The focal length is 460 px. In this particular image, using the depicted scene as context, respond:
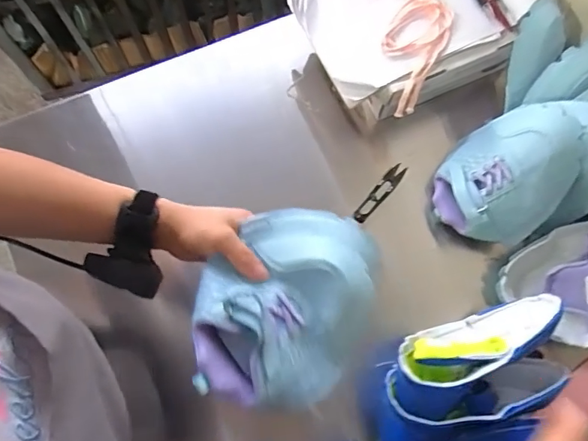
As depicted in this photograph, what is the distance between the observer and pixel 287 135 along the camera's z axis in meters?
1.756

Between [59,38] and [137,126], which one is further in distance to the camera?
[137,126]

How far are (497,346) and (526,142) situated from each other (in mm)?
239

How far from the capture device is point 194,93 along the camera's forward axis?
1669 mm

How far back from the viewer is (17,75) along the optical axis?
1.553 metres

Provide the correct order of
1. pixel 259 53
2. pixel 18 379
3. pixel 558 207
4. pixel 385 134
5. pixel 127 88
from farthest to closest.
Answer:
1. pixel 127 88
2. pixel 259 53
3. pixel 385 134
4. pixel 558 207
5. pixel 18 379

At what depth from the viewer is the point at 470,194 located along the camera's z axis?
0.586 meters

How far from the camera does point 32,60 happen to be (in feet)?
3.959

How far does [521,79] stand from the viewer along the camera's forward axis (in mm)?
591

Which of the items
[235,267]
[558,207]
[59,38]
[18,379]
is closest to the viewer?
[18,379]

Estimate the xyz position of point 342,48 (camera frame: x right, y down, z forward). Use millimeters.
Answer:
(62, -220, 598)

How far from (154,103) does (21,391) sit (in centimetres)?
158.4

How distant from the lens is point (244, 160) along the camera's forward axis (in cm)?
184.0

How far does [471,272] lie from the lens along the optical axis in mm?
654

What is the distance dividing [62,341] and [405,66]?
19.48 inches

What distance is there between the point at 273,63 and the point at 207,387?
1.299 m

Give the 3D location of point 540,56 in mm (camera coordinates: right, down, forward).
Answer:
(306, -204, 582)

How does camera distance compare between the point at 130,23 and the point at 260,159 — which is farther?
the point at 260,159

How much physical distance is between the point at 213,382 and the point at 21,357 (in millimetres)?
177

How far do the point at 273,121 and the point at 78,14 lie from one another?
29.68 inches

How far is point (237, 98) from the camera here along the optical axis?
1663mm

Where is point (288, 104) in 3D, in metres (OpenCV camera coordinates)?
(-0.022, -0.413, 1.659)
